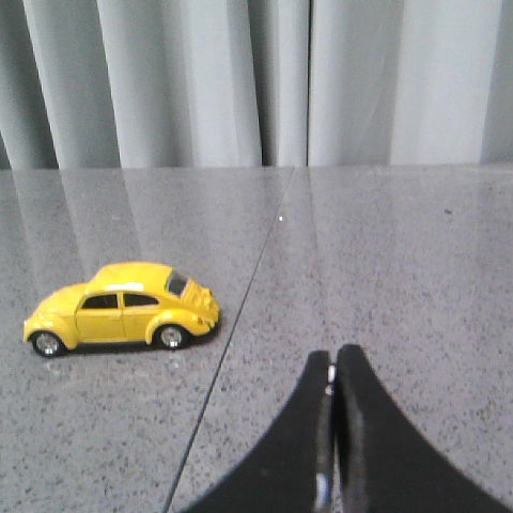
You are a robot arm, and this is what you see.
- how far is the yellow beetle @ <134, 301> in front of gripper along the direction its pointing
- about 7in
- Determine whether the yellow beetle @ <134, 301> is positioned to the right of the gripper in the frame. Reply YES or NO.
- NO
